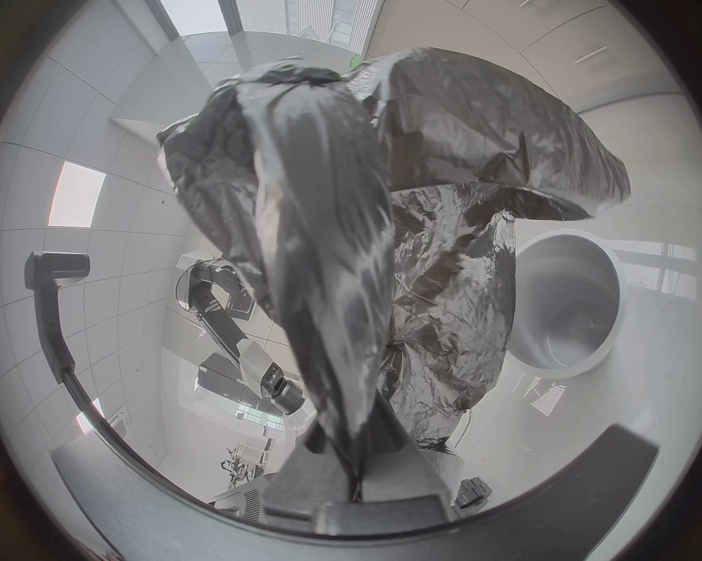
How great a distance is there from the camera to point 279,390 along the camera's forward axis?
18.22 inches

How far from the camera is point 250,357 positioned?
18.44 inches

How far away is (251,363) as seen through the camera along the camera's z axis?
1.514 ft

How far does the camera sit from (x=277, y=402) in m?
0.442
